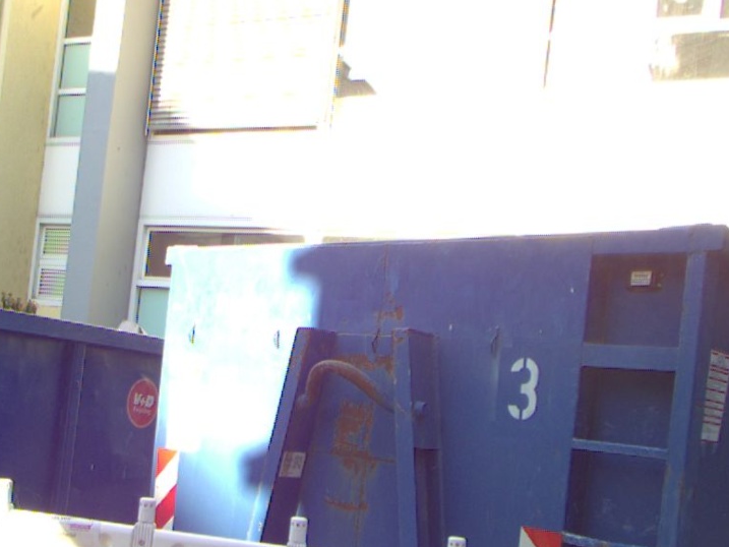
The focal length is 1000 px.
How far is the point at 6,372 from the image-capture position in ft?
16.2

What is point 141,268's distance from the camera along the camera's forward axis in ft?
40.1

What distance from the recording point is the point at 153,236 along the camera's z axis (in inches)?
492

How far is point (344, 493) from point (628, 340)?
118 cm

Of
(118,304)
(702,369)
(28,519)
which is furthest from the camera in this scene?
(118,304)

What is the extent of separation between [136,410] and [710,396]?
3.55 m

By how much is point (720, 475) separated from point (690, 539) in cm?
45

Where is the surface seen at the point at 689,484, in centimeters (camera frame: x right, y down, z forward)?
(99, 63, 320)

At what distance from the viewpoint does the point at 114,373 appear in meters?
5.69

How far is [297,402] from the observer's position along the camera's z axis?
385 cm

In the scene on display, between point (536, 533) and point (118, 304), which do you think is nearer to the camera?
point (536, 533)

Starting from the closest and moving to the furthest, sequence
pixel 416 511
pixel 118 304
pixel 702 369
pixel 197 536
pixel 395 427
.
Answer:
pixel 702 369
pixel 416 511
pixel 395 427
pixel 197 536
pixel 118 304

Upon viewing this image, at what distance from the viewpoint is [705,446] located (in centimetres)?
327

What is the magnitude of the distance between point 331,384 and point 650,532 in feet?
4.11

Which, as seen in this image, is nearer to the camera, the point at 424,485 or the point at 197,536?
the point at 424,485

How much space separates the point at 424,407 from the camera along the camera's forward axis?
3.60m

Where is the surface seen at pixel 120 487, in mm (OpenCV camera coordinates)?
(-1443, 1209, 5736)

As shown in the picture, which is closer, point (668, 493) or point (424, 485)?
point (668, 493)

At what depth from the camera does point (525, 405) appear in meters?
3.51

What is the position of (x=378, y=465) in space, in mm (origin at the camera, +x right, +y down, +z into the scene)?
(53, 699, 3800)

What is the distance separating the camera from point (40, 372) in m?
5.15

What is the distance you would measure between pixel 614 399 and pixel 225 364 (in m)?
1.66

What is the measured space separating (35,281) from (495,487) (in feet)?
34.1
